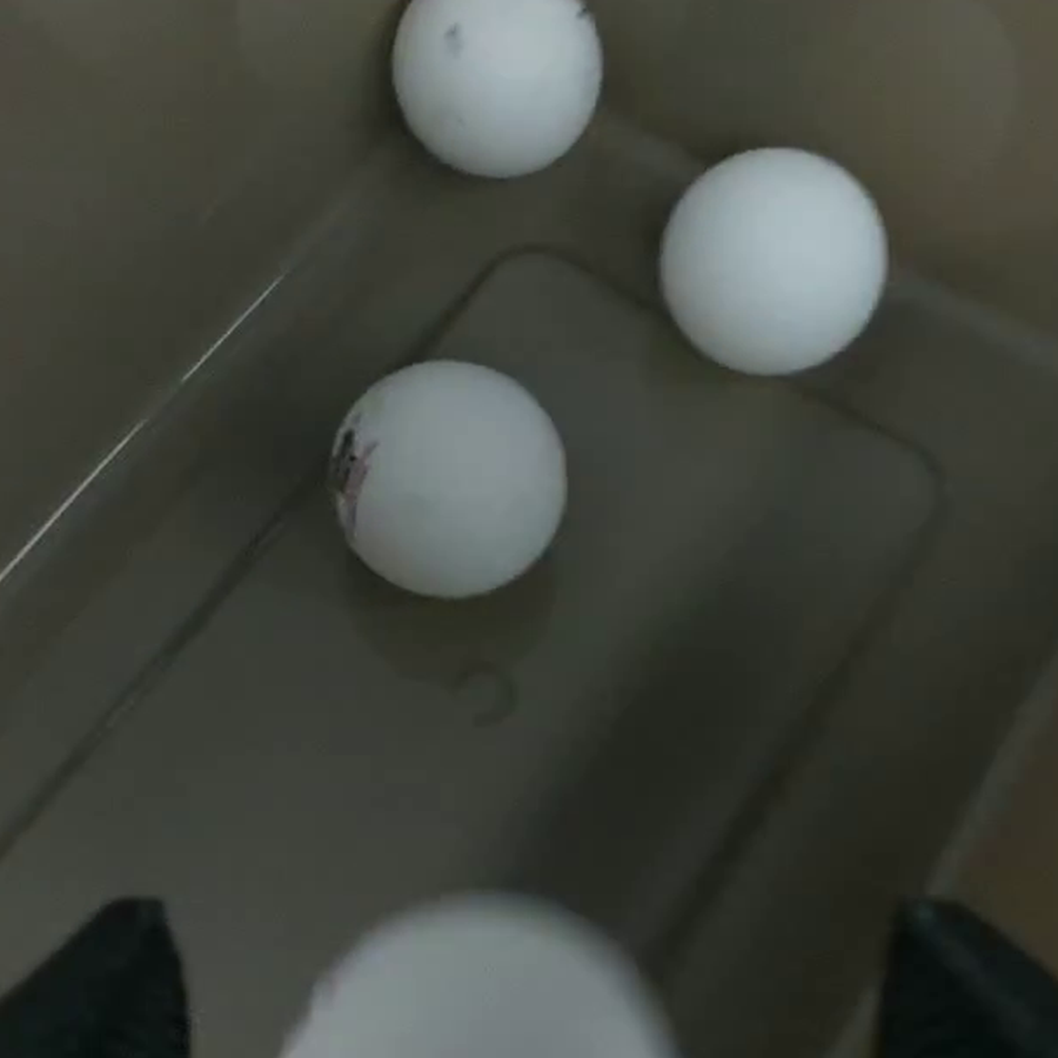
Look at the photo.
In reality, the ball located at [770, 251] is 4.0 centimeters wide.
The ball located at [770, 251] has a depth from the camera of 27.7 centimeters.
